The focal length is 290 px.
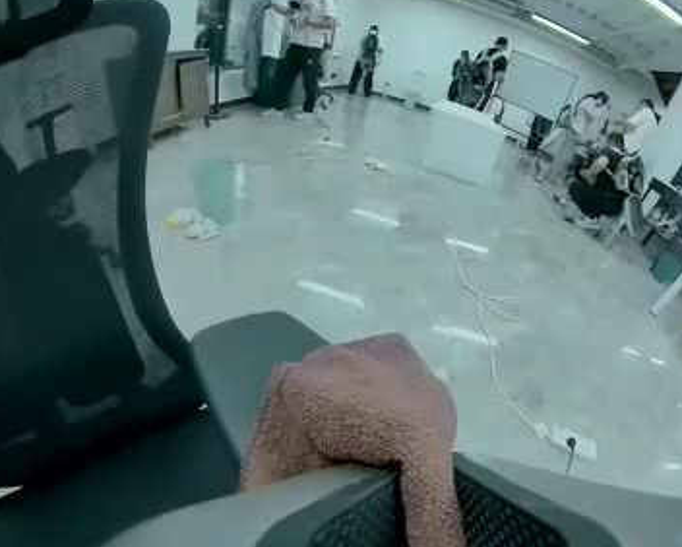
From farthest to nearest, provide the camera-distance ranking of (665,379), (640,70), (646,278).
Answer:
(640,70), (646,278), (665,379)

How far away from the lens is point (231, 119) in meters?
3.259

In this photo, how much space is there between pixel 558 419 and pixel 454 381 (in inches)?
18.13

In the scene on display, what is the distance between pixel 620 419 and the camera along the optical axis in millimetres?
785

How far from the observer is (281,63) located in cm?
341.1

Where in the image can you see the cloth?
(359, 410)

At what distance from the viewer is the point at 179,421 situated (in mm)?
402

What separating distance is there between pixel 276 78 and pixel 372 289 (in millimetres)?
3551

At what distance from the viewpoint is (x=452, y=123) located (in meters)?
2.536

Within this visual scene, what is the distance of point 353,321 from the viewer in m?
1.155

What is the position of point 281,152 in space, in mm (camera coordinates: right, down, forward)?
(-529, -1031, 2531)

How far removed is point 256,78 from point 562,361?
4.545m

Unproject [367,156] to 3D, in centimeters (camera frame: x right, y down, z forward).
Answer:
(21.2, -111.3, 273.4)

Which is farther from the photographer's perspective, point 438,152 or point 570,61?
point 570,61

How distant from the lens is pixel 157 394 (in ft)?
1.224

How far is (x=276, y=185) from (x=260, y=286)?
38.90 inches

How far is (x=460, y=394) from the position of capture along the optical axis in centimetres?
91.4

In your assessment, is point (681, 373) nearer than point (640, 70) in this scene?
Yes
